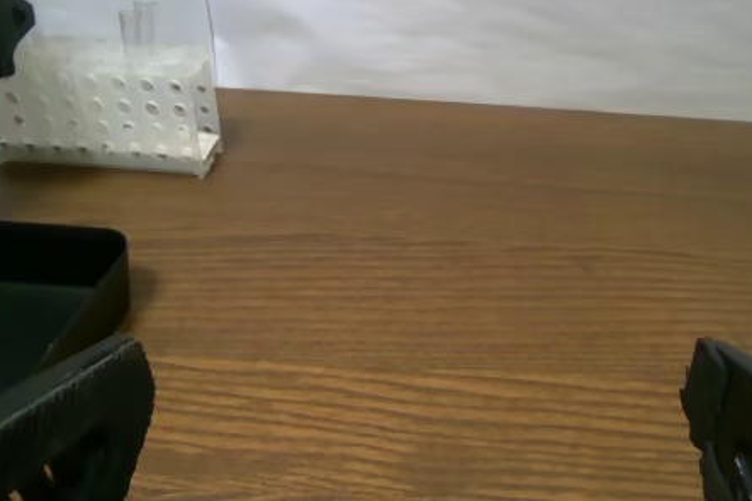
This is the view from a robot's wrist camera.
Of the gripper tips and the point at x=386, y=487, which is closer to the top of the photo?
the gripper tips

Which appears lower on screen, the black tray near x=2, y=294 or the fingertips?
the fingertips

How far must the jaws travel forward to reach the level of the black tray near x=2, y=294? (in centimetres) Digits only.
19.0

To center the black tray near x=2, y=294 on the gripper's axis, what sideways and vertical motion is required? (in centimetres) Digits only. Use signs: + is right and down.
(-25.6, 13.5)

